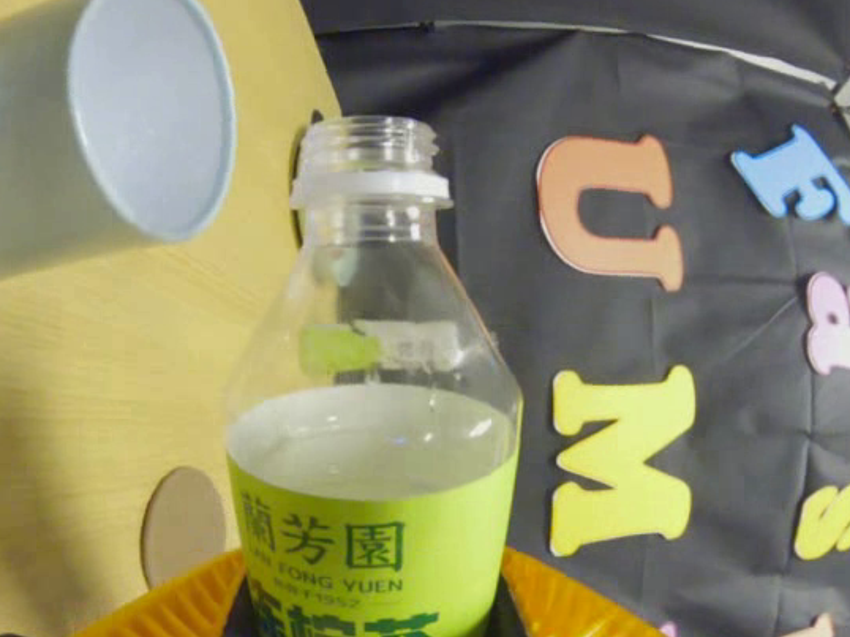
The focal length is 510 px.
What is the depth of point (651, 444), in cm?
76.4
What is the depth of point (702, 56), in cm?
81.2
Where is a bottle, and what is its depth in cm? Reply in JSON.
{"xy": [368, 394], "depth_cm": 9.1}
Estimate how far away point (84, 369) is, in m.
0.230
